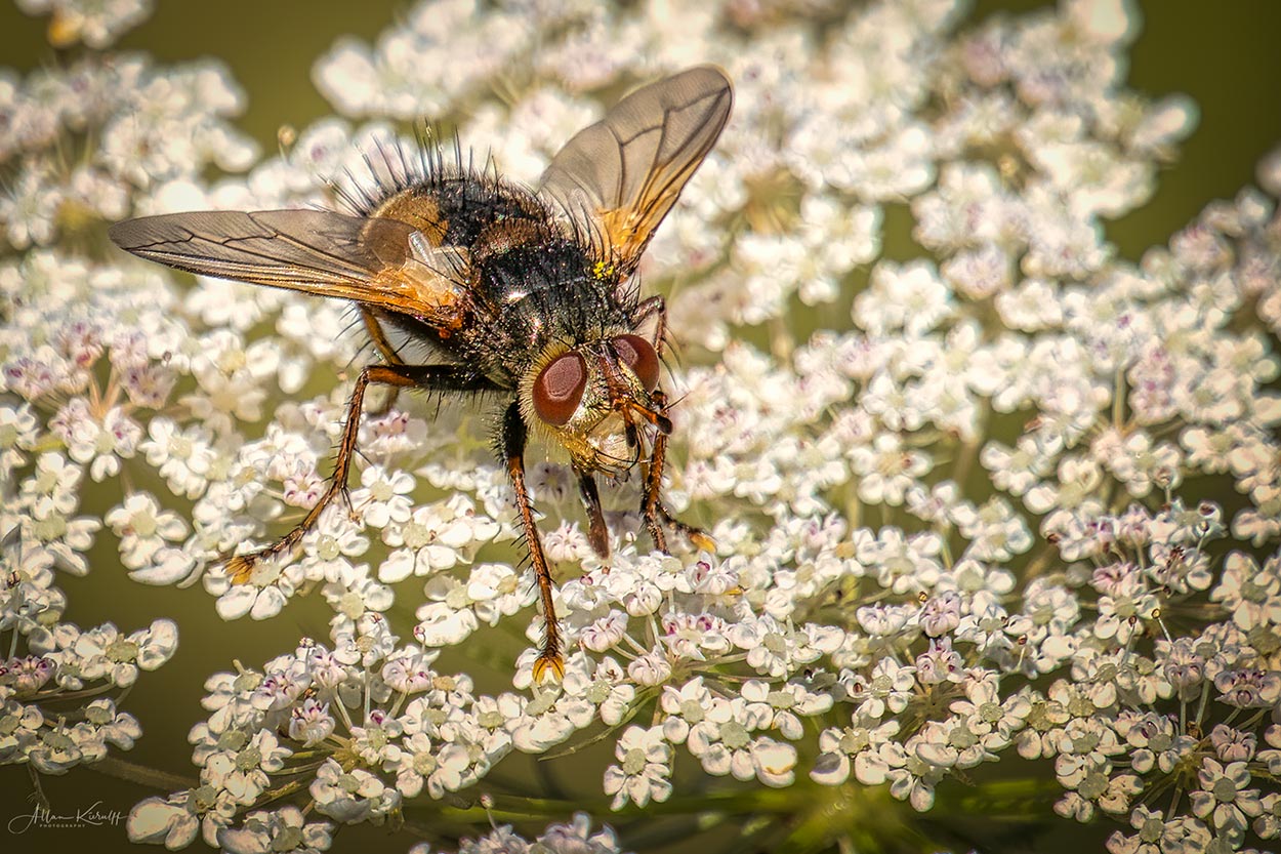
[request] What's the tachinid fly seen at column 500, row 297's width, in cm?
[reply] 1.4 cm
[request] What's the depth to the white flower seen at column 352, row 794?
(A) 15.3 cm
(B) 4.6 cm
(C) 8.4 cm
[reply] (B) 4.6 cm
[request] For this image, determine the depth of the tachinid fly seen at column 500, row 297.
(A) 42.1 cm
(B) 4.9 cm
(C) 20.5 cm
(D) 10.0 cm
[reply] (B) 4.9 cm
